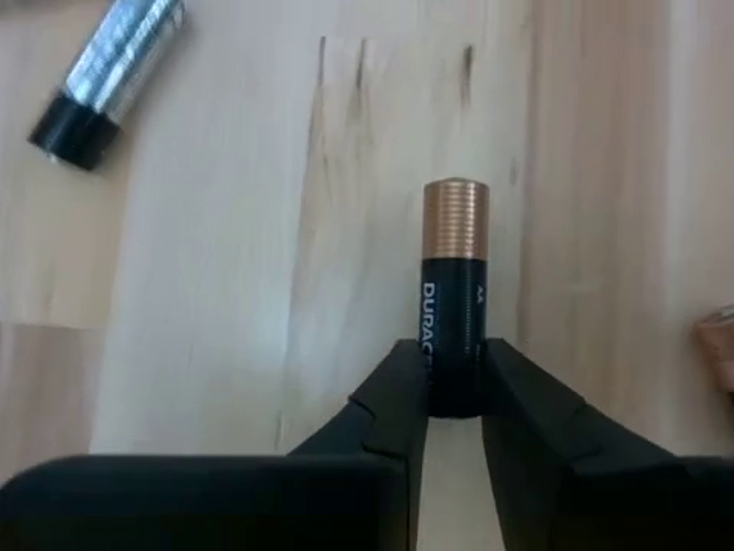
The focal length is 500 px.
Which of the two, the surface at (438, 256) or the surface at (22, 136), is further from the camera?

surface at (22, 136)

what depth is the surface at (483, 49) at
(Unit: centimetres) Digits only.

12.6

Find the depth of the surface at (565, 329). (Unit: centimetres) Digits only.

11.5

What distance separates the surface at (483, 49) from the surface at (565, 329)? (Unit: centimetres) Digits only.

7.4

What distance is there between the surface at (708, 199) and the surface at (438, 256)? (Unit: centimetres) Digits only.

7.2

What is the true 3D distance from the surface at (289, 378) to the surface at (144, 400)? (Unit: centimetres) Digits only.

3.6

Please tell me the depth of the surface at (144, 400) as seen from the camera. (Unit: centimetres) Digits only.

12.4

